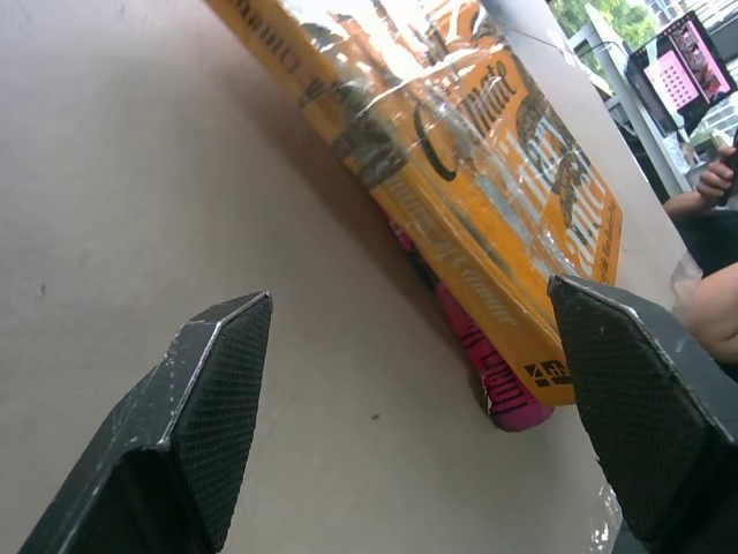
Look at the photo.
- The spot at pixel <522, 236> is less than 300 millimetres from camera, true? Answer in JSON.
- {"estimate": true}
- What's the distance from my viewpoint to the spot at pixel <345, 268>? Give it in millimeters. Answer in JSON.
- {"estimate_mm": 179}
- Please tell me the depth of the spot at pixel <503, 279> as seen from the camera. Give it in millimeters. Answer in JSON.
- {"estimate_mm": 163}
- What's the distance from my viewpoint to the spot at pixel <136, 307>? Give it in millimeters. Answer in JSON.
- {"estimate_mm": 124}
